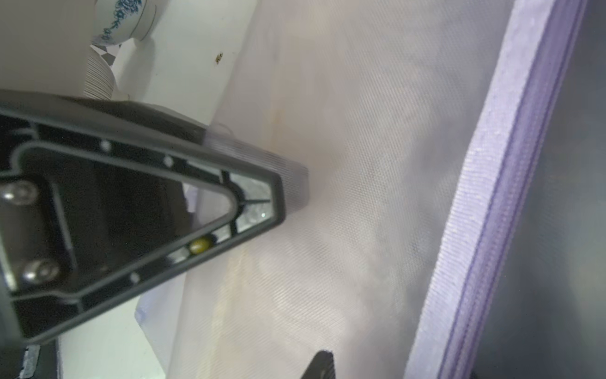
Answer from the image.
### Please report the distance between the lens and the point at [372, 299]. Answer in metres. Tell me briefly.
Estimated at 0.113 meters.

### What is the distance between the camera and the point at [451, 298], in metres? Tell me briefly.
Looks like 0.074 meters.

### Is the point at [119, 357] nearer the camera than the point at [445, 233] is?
No

